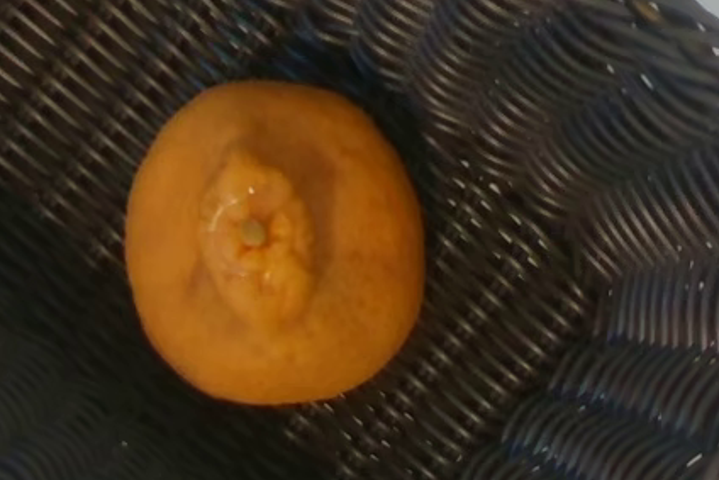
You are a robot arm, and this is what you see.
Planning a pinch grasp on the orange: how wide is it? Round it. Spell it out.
ten centimetres

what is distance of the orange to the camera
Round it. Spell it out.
twenty-four centimetres

